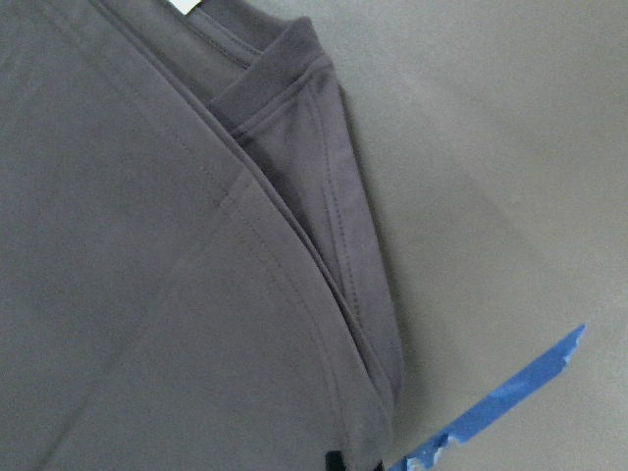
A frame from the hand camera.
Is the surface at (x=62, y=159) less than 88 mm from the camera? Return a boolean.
False
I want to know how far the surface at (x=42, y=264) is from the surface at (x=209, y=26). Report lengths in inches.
approx 5.5 in
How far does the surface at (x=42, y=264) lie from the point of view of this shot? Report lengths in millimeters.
That's 225 mm.
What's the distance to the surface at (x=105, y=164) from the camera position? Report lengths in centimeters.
The camera is 21.5 cm from the surface at (x=105, y=164).
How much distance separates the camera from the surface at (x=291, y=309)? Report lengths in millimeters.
The camera is 189 mm from the surface at (x=291, y=309).
